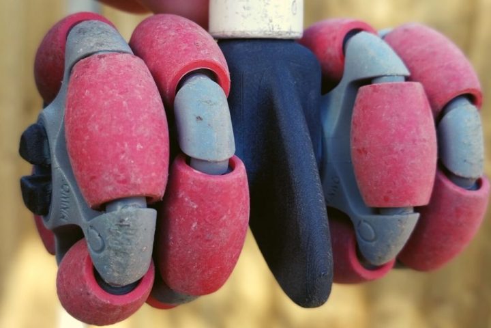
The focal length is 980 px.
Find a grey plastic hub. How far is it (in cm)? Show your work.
Position in the image: (69, 206)
Edge pixels: (71, 31), (110, 283)
Apparent size = sqrt((110 - 71)**2 + (283 - 31)**2) = 255 px
Actual size ~ 4.0 cm
Distance from the camera = focal length * actual size / apparent size = 980 * 4.0 / 255 = 15.4 cm
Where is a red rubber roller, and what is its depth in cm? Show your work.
Position in the image: (116, 130)
Edge pixels: (106, 53), (126, 197)
Apparent size = sqrt((126 - 106)**2 + (197 - 53)**2) = 145 px
Actual size ~ 2.2 cm
Distance from the camera = focal length * actual size / apparent size = 980 * 2.2 / 145 = 14.9 cm
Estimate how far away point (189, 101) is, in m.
0.151
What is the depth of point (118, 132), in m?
0.145
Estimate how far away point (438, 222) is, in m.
0.179
